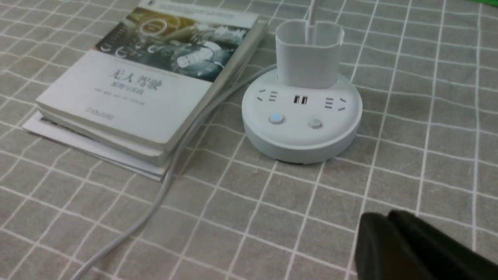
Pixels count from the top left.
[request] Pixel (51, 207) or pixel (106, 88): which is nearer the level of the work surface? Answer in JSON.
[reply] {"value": "pixel (51, 207)"}
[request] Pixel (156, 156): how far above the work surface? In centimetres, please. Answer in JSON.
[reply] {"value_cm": 2.4}
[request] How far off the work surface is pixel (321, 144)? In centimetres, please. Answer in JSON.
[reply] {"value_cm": 2.4}
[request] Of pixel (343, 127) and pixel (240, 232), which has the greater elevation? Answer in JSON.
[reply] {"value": "pixel (343, 127)"}
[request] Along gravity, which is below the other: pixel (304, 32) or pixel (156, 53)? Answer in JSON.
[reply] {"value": "pixel (156, 53)"}
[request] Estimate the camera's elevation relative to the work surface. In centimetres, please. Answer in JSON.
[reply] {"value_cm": 30.4}
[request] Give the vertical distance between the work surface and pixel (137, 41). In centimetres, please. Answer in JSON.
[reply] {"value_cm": 3.1}
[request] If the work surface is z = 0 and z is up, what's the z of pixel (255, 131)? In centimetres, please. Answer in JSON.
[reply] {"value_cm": 2.3}
